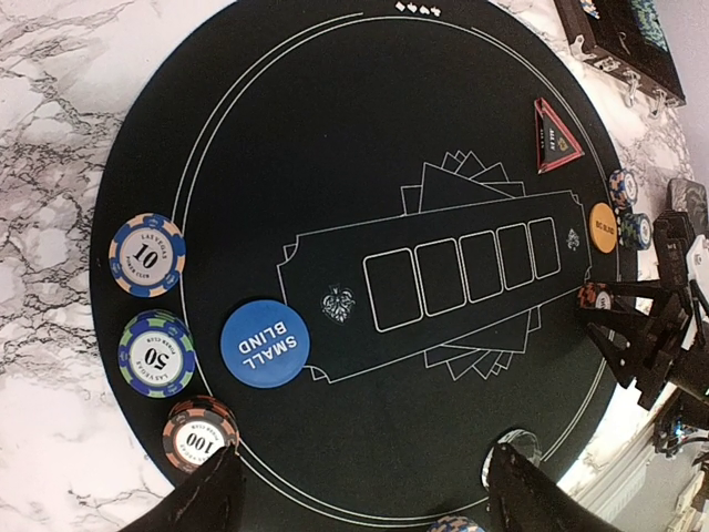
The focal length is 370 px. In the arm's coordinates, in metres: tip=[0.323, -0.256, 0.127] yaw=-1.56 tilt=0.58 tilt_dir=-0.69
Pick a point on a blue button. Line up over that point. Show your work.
Blue button: at (264, 335)
Going straight down, the gripper lands at: (284, 372)
Offset right in the picture ≈ -0.011 m
Offset up in the picture ≈ 0.021 m
Picture right, in the arm's axes = (cos(yaw), sin(yaw)) = (cos(-1.56), sin(-1.56)) = (0.011, -1.000)
Picture up, in the arm's axes = (-sin(yaw), cos(yaw)) = (1.000, 0.011)
Move = offset right * picture right + offset up * picture up = -0.011 * (0.011, -1.000) + 0.021 * (1.000, 0.011) = (0.021, 0.011) m
New position = tip + move = (0.323, -0.256) + (0.021, 0.011) = (0.344, -0.245) m
Distance to move = sqrt(0.021^2 + 0.011^2) = 0.024 m
Lined up to begin with (within 0.02 m)? 0.024 >= 0.02, so no
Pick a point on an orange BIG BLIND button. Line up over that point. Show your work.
Orange BIG BLIND button: at (604, 227)
Going straight down, the gripper lands at: (284, 372)
Offset right in the picture ≈ 0.300 m
Offset up in the picture ≈ 0.094 m
Picture right, in the arm's axes = (cos(yaw), sin(yaw)) = (cos(-1.56), sin(-1.56)) = (0.011, -1.000)
Picture up, in the arm's axes = (-sin(yaw), cos(yaw)) = (1.000, 0.011)
Move = offset right * picture right + offset up * picture up = 0.300 * (0.011, -1.000) + 0.094 * (1.000, 0.011) = (0.097, -0.299) m
New position = tip + move = (0.323, -0.256) + (0.097, -0.299) = (0.420, -0.555) m
Distance to move = sqrt(0.097^2 + (-0.299)^2) = 0.314 m
Lined up to begin with (within 0.02 m)? 0.314 >= 0.02, so no
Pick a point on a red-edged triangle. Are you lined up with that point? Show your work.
Red-edged triangle: at (557, 146)
Going straight down, the gripper lands at: (284, 372)
Offset right in the picture ≈ 0.230 m
Offset up in the picture ≈ 0.160 m
Picture right, in the arm's axes = (cos(yaw), sin(yaw)) = (cos(-1.56), sin(-1.56)) = (0.011, -1.000)
Picture up, in the arm's axes = (-sin(yaw), cos(yaw)) = (1.000, 0.011)
Move = offset right * picture right + offset up * picture up = 0.230 * (0.011, -1.000) + 0.160 * (1.000, 0.011) = (0.163, -0.228) m
New position = tip + move = (0.323, -0.256) + (0.163, -0.228) = (0.486, -0.484) m
Distance to move = sqrt(0.163^2 + (-0.228)^2) = 0.280 m
Lined up (within 0.02 m)? 0.280 >= 0.02, so no
